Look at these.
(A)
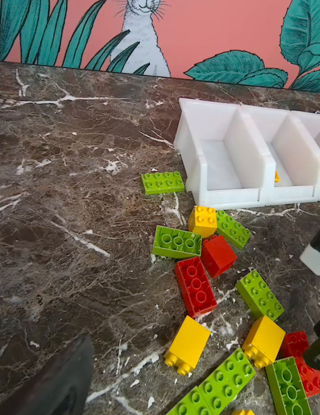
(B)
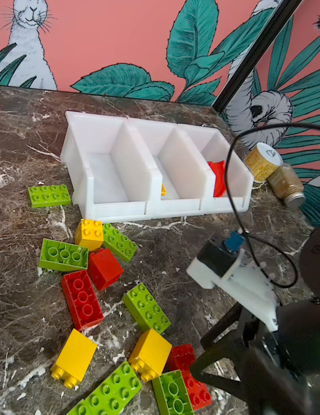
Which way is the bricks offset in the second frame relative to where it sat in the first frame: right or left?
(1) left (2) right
(1)
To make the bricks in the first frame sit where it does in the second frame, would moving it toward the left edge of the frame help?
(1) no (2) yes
(2)
